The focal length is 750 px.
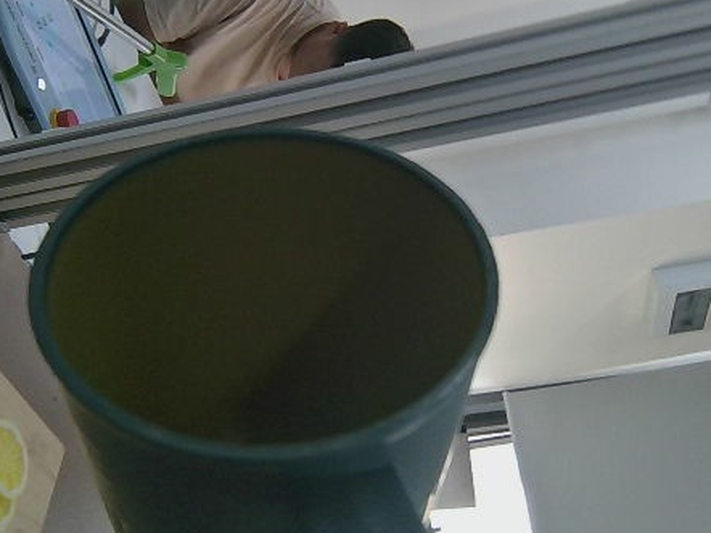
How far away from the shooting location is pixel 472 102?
495 mm

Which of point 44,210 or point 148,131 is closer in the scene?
point 148,131

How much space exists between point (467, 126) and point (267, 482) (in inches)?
17.07

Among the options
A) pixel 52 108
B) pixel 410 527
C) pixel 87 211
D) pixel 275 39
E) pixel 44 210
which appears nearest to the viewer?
pixel 410 527

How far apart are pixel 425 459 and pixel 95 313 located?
7.6cm

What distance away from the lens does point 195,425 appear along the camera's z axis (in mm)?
193

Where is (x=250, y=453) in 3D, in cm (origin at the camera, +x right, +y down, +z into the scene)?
(-1.4, 2.5, 10.1)

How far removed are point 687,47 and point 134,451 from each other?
0.466 metres

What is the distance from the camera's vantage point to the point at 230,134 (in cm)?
15.1

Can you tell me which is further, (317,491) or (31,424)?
(31,424)

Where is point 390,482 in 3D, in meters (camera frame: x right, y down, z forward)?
(0.005, 0.030, 0.104)

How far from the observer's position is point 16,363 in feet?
1.931

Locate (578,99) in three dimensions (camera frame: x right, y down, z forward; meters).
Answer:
(0.146, -0.110, 0.498)

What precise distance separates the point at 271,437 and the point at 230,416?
0.044 feet

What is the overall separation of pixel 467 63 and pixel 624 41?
97 mm

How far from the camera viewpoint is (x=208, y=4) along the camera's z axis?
54.04 inches

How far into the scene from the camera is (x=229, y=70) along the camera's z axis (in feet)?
5.102

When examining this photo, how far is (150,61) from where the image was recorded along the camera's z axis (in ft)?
3.577

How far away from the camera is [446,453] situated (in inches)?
4.98

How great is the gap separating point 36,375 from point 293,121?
0.312 m

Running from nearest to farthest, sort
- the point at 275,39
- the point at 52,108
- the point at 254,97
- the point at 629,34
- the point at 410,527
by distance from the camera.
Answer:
the point at 410,527 < the point at 629,34 < the point at 254,97 < the point at 52,108 < the point at 275,39

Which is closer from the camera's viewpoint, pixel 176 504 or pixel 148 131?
pixel 176 504

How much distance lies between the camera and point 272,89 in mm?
507
